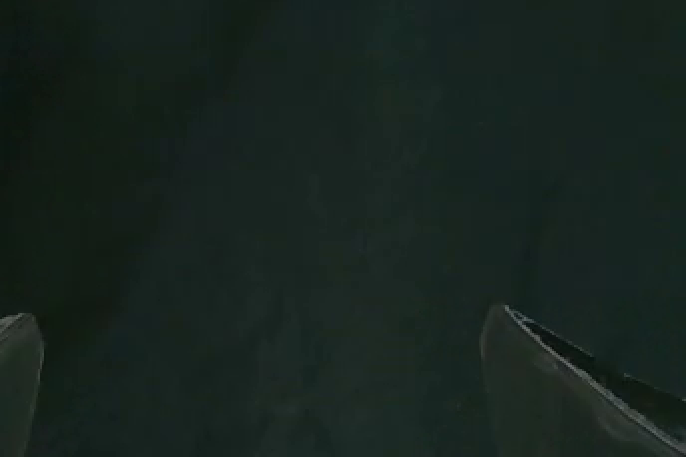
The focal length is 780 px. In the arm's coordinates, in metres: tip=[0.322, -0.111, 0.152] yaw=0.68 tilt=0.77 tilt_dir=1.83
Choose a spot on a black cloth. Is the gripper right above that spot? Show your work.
Black cloth: at (298, 62)
Going straight down, the gripper lands at: (120, 222)
Gap right in the image ≈ 0.064 m
Gap up in the image ≈ 0.054 m
Image right, in the arm's axes = (cos(yaw), sin(yaw)) = (cos(0.68), sin(0.68)) = (0.778, 0.629)
Image up, in the arm's axes = (-sin(yaw), cos(yaw)) = (-0.629, 0.778)
Move = gap right × image right + gap up × image up = 0.064 × (0.778, 0.629) + 0.054 × (-0.629, 0.778) = (0.016, 0.082) m
Goal = tip + move = (0.322, -0.111) + (0.016, 0.082) = (0.338, -0.029) m
Distance to move = √(0.016² + 0.082²) = 0.084 m
Lined up (within 0.02 m)? 0.084 ≥ 0.02, so no
